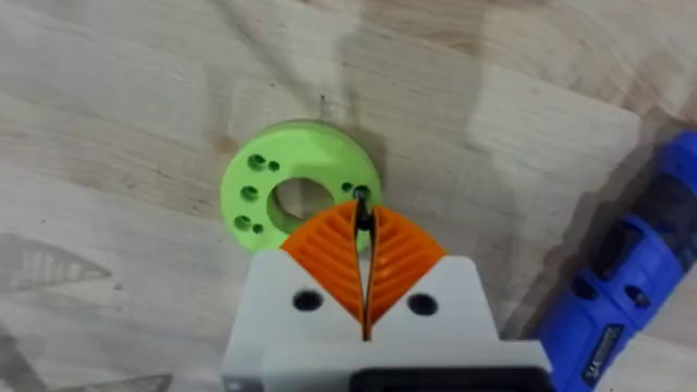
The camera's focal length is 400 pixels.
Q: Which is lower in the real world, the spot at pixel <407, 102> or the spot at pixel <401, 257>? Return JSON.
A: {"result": "spot at pixel <407, 102>"}
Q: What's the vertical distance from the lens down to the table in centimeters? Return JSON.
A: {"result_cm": 21.3}
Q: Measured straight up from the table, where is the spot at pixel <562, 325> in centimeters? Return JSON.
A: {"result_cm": 2.9}
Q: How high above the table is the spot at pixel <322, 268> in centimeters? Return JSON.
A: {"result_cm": 11.7}
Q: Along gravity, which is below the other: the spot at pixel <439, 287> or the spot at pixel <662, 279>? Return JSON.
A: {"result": "spot at pixel <662, 279>"}
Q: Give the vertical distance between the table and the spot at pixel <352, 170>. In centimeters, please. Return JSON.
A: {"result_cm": 1.9}
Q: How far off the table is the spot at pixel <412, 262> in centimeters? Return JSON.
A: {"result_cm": 11.3}
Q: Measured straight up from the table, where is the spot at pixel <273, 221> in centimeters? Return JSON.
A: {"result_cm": 1.6}
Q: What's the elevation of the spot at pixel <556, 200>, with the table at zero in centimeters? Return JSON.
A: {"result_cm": 0.0}
